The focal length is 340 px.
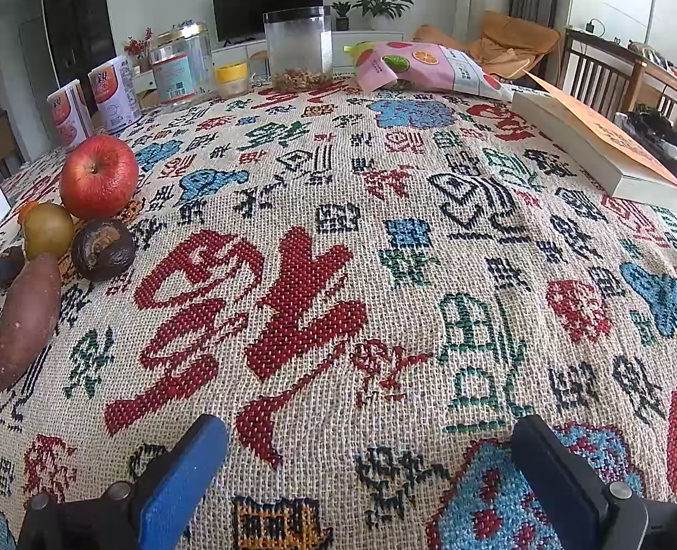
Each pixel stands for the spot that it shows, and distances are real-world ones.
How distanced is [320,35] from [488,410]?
1.402ft

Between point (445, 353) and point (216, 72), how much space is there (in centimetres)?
45.7

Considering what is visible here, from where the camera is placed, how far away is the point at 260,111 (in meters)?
0.34

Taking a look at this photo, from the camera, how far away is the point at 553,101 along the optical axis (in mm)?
289

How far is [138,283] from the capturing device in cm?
16.4

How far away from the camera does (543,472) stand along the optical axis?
0.223ft

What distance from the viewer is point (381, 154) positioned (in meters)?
0.24

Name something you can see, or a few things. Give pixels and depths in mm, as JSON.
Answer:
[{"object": "patterned worktop", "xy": [417, 250], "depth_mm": 163}]

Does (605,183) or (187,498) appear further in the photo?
(605,183)

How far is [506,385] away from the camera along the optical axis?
0.11m

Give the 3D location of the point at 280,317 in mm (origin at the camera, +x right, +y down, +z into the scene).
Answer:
(-25, 18, 140)

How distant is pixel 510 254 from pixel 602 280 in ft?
0.19

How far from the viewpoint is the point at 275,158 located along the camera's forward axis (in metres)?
0.24

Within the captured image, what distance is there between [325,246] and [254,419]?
9.1 cm

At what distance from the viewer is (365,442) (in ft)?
0.33

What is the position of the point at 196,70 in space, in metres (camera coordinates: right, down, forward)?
(-0.202, -0.293, 0.379)

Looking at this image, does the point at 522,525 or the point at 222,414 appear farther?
the point at 222,414
